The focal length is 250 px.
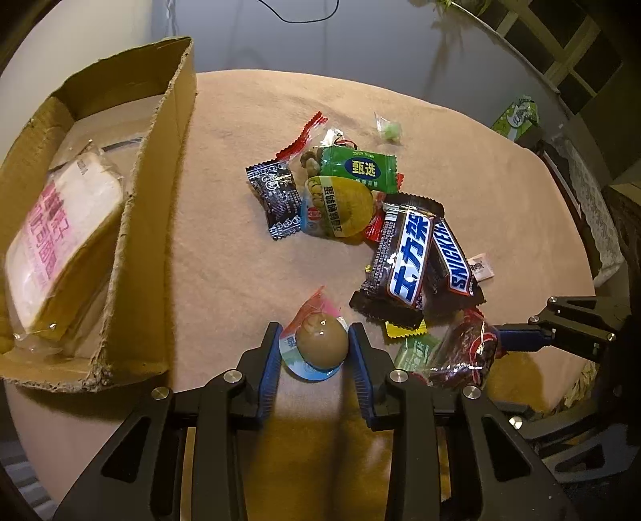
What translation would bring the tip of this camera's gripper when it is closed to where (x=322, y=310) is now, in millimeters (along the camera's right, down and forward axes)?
(3, -14, -11)

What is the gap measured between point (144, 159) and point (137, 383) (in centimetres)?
10.9

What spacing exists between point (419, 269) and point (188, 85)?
0.665ft

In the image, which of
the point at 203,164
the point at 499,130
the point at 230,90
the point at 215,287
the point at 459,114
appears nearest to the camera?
the point at 215,287

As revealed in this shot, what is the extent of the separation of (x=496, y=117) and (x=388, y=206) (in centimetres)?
96.0

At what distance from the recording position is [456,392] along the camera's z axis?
0.223ft

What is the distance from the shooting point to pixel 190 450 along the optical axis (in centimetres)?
8.9

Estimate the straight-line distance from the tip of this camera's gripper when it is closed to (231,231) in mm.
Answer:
74

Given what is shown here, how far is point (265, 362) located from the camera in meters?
0.086

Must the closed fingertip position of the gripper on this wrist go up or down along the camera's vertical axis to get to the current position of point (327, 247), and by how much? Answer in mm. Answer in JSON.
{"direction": "up", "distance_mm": 47}

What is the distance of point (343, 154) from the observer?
0.410ft

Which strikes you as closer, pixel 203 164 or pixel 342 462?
pixel 342 462

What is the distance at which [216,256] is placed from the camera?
12.8cm

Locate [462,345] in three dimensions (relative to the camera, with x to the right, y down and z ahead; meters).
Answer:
(0.079, 0.042, 0.112)

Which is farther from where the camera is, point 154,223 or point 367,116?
point 367,116

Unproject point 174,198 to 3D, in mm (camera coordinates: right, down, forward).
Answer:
(-89, -44, 134)

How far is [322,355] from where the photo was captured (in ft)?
0.342

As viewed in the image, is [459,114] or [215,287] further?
[459,114]

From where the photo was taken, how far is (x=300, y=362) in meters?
0.108

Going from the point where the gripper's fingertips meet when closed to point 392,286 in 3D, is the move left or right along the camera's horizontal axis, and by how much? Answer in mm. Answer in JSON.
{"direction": "right", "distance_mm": 39}

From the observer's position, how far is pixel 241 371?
0.267ft

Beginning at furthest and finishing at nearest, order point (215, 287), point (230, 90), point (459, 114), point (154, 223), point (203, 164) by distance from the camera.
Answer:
point (459, 114) > point (230, 90) > point (203, 164) > point (215, 287) > point (154, 223)

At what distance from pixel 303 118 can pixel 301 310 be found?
15.9cm

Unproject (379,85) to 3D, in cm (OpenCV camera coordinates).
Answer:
(18.4, -52.8, 55.5)

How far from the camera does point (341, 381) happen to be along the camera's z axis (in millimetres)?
119

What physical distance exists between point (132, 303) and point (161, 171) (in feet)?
0.236

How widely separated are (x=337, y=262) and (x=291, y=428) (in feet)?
0.312
